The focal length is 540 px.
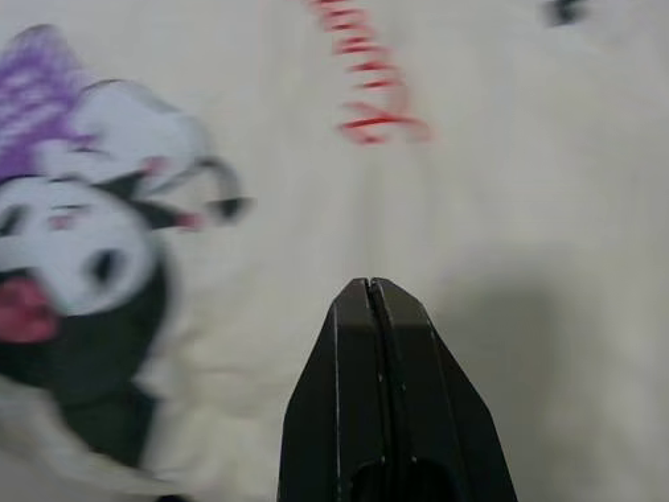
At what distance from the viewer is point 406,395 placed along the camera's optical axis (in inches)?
2.90

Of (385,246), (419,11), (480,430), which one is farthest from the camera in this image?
(419,11)

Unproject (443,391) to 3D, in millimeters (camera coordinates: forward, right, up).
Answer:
(75, 15, -19)

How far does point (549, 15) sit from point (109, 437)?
0.356m

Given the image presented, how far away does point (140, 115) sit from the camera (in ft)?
1.040

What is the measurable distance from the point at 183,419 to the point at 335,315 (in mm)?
246

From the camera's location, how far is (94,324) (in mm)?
293

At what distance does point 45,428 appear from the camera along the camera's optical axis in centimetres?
31.4

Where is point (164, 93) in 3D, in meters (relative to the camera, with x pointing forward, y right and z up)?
(0.321, -0.103, 0.096)

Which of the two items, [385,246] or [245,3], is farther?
[245,3]

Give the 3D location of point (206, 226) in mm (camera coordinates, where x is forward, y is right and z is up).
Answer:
(298, -71, 13)

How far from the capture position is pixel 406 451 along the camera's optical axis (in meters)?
0.069

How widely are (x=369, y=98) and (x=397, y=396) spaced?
0.262 metres

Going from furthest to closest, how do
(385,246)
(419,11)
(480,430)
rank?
1. (419,11)
2. (385,246)
3. (480,430)

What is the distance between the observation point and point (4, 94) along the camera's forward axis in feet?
1.066

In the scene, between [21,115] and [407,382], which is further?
[21,115]

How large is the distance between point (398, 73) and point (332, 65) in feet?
0.132

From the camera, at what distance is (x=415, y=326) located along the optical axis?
0.085 meters

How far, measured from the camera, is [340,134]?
0.308 meters

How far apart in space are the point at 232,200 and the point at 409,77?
126 millimetres

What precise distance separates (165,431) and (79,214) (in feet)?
0.433

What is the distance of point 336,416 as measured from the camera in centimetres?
7.3

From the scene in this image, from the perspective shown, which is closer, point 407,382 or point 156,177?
point 407,382
